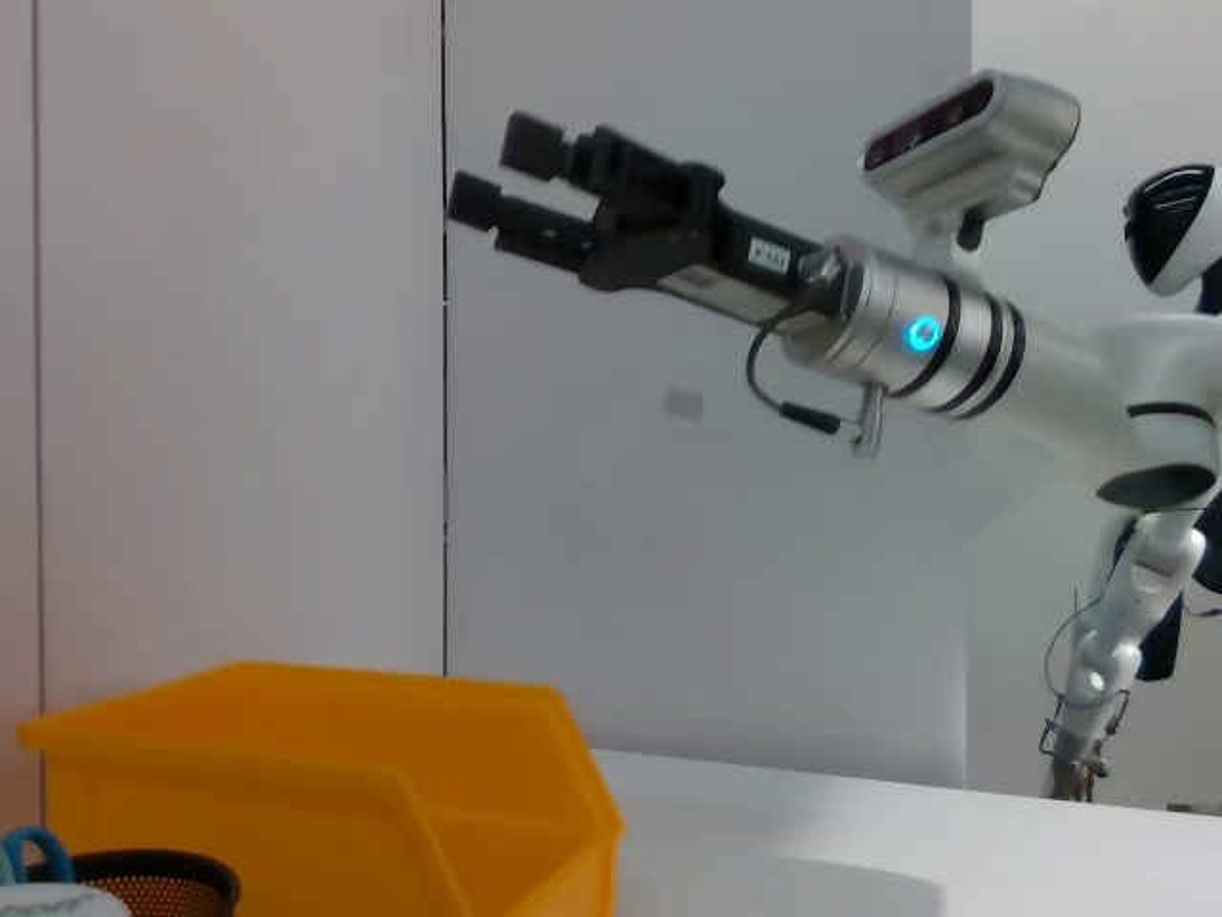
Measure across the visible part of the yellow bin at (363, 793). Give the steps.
True size: about 23.2 cm
Edge pixels: (48, 789), (606, 789)
Apparent size = 606 - 48 = 558 px
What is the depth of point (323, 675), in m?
0.579
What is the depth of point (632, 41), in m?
0.880
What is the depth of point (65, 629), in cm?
57.1
